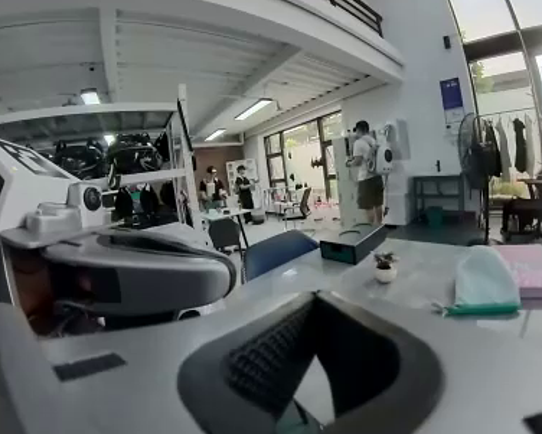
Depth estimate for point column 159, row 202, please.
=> 1841 millimeters.
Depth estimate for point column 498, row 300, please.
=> 287 millimeters.
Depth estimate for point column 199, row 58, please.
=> 2232 millimeters.
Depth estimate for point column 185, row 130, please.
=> 1291 millimeters.
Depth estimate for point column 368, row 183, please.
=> 2792 millimeters.
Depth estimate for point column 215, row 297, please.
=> 120 millimeters.
